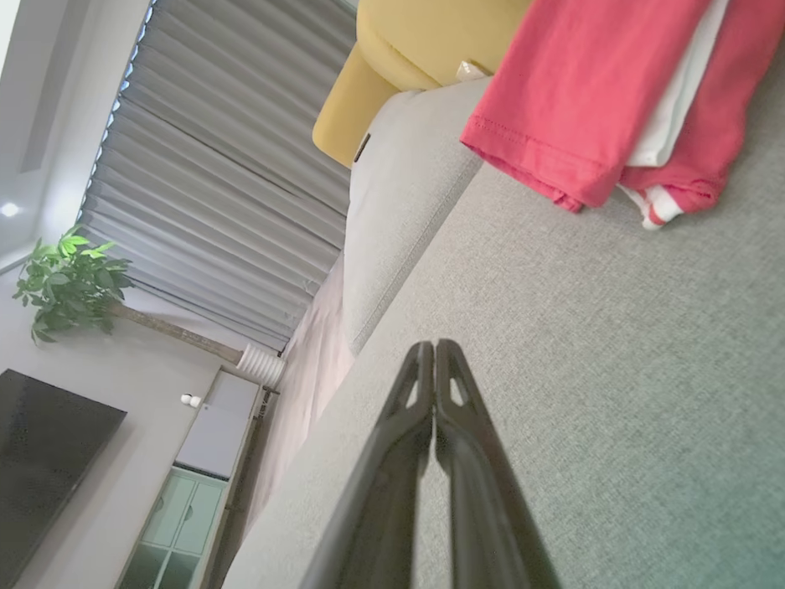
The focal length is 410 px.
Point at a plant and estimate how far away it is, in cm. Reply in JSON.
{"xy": [70, 281], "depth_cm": 294.7}
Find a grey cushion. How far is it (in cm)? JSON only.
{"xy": [413, 171], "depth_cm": 74.8}
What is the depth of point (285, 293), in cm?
413.0
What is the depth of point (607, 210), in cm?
20.6
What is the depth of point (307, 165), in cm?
362.8
